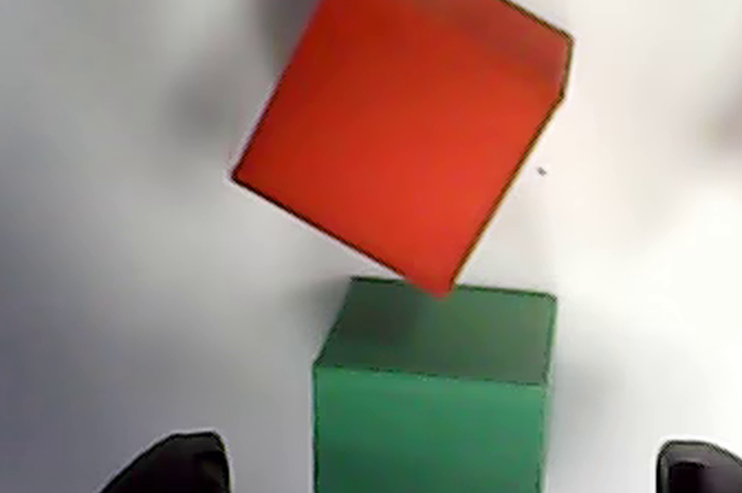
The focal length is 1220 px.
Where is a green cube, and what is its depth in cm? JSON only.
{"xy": [434, 430], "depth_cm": 10.3}
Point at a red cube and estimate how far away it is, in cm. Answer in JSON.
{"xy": [406, 108], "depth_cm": 9.4}
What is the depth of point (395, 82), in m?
0.093
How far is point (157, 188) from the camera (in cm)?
11.8
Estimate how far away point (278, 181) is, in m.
0.096
